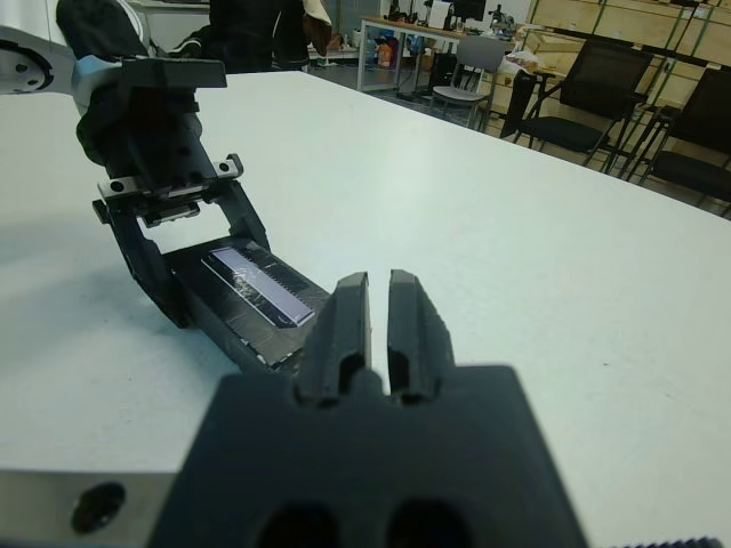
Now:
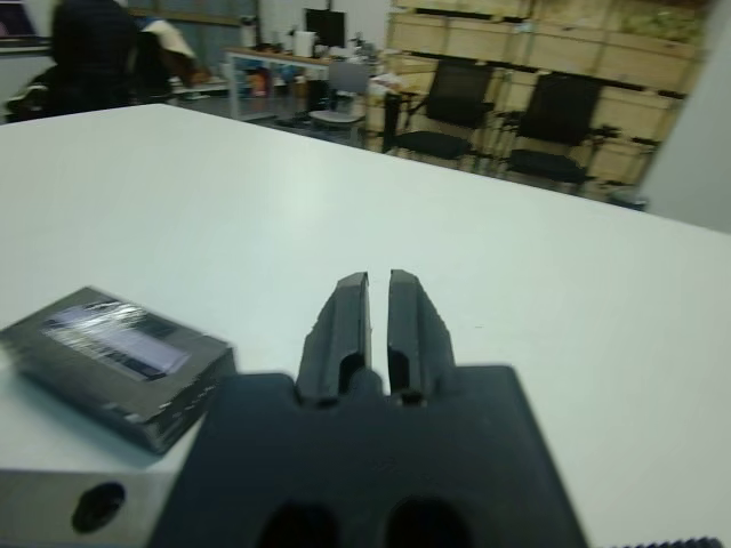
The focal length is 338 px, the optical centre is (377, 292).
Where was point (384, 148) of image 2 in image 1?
[503, 133]
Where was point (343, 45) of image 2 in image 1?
[480, 17]
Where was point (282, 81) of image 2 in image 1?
[409, 52]
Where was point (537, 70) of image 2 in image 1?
[704, 63]
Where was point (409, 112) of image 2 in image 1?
[541, 95]
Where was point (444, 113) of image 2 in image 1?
[582, 100]
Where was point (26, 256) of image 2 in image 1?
hidden
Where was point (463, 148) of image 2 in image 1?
[597, 142]
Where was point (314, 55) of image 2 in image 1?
[448, 27]
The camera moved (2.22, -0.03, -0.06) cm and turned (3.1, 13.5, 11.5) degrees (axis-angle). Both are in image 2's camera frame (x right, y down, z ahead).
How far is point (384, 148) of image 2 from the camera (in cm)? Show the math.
Match in image 1: (503, 133)
Lens distortion: small
With the camera's turn undone = (503, 133) rotated by (-3.1, -13.5, -11.5) degrees = (387, 149)
Parallax in x = 387 - 384 = 3 px, too small to triangulate
Estimated depth: about 246.1 cm
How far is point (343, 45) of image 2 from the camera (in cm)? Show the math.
Match in image 1: (480, 17)
Lens distortion: small
With the camera's turn undone = (480, 17) rotated by (-3.1, -13.5, -11.5) degrees = (345, 46)
Parallax in x = 345 - 343 = 2 px, too small to triangulate
Estimated depth: about 348.3 cm
